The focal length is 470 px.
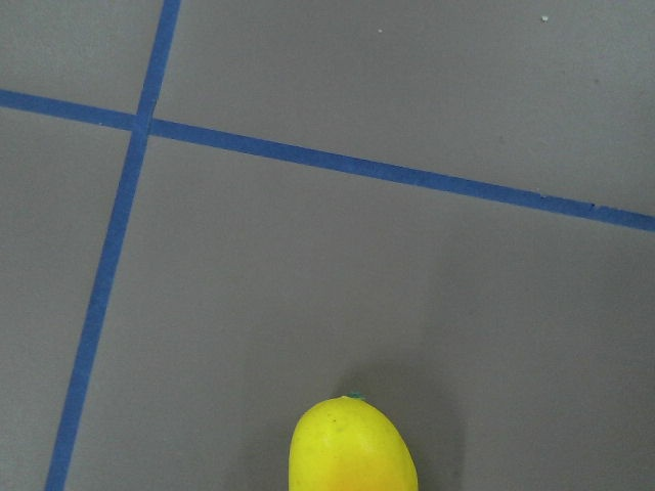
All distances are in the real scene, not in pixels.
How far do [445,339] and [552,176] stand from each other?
0.380ft

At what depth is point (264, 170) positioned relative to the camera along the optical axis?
0.899 ft

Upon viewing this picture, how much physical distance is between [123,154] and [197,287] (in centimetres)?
8.7

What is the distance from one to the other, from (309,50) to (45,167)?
0.166m

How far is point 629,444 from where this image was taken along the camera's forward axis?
0.267 meters

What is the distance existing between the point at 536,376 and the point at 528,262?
65mm

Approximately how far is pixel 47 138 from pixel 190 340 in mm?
141

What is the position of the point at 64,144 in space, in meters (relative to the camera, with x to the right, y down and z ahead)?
(-0.149, -0.059, 0.270)

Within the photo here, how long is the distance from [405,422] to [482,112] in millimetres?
186

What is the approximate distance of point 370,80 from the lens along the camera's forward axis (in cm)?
28.2

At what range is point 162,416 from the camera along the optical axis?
10.15 inches

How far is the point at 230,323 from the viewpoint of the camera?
26.5 cm

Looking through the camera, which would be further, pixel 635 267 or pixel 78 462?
pixel 635 267

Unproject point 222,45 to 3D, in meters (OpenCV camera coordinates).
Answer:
(-0.062, -0.119, 0.280)

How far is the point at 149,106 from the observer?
0.274 m

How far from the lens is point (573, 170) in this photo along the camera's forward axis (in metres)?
0.283

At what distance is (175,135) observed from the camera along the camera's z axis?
0.273 m

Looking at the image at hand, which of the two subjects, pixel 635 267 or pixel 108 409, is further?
pixel 635 267

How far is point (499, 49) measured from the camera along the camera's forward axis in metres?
0.288

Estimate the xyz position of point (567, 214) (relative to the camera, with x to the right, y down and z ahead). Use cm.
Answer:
(14.1, -2.0, 28.0)

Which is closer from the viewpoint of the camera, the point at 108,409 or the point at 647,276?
the point at 108,409
